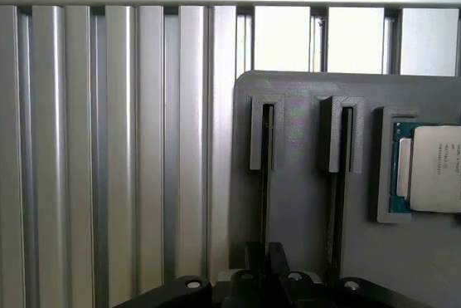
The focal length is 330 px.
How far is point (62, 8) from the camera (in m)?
0.18
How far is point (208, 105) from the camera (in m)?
0.18
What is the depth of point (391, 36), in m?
0.18
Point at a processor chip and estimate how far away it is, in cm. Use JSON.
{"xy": [450, 155], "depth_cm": 15.5}
